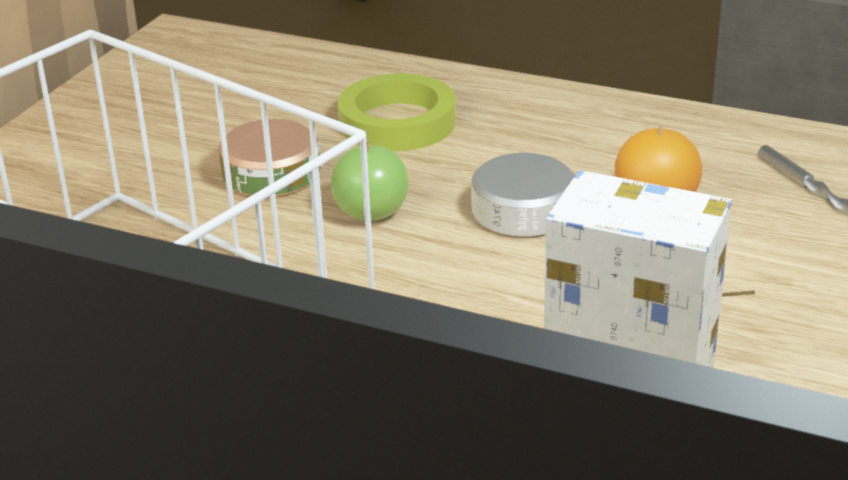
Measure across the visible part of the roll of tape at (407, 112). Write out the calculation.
Actual span ~ 10.5 cm
Edges: (338, 112), (455, 112)
Span in the image = 455 - 338 = 117 px
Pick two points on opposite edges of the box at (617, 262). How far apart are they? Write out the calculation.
Actual span ~ 11.4 cm
Edges: (545, 249), (722, 283)
Span in the image = sqrt((722 - 545)**2 + (283 - 249)**2) = 180 px
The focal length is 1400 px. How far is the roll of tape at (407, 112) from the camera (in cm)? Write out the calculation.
Depth = focal length * actual span / span in the image = 1400 * 10.5 / 117 = 125.6 cm
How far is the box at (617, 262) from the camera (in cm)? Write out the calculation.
Depth = focal length * actual span / span in the image = 1400 * 11.4 / 180 = 88.7 cm
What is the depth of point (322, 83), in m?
1.36
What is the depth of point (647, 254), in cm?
83.1
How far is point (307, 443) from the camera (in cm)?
50.9
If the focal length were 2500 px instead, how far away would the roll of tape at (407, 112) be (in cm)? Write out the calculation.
Depth = focal length * actual span / span in the image = 2500 * 10.5 / 117 = 224.4 cm
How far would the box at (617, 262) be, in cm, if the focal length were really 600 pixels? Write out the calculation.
Depth = focal length * actual span / span in the image = 600 * 11.4 / 180 = 38.0 cm
